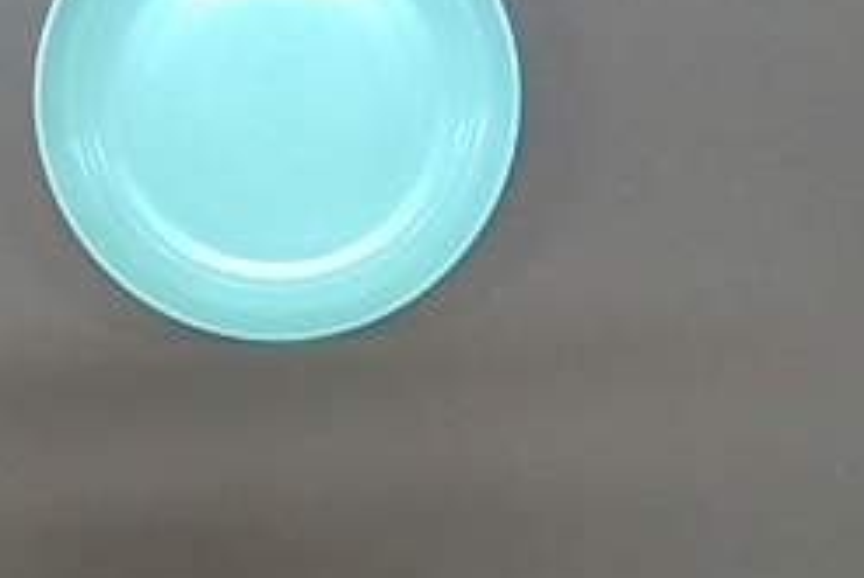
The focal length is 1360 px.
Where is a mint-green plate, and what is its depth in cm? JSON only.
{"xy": [274, 103], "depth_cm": 57.0}
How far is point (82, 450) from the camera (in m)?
0.601
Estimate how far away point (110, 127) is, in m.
0.566
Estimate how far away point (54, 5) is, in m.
0.543
